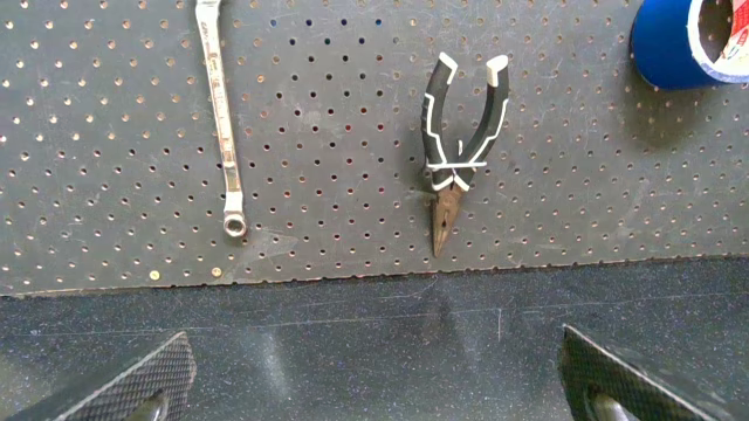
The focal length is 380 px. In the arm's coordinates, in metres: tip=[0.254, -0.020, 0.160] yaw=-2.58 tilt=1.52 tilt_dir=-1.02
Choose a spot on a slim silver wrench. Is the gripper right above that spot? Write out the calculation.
Slim silver wrench: at (220, 117)
Going straight down, the gripper lands: below the image
Offset right in the image ≈ -0.121 m
Offset up in the image ≈ 0.207 m
Image right, in the arm's axes = (cos(yaw), sin(yaw)) = (cos(-2.58), sin(-2.58)) = (-0.846, -0.533)
Image up, in the arm's axes = (-sin(yaw), cos(yaw)) = (0.533, -0.846)
Move = offset right × image right + offset up × image up = -0.121 × (-0.846, -0.533) + 0.207 × (0.533, -0.846) = (0.213, -0.111) m
Goal = tip + move = (0.254, -0.020) + (0.213, -0.111) = (0.467, -0.131) m
Length of the move = √(0.213² + (-0.111)²) = 0.240 m
Lined up (within 0.02 m)? 0.240 ≥ 0.02, so no
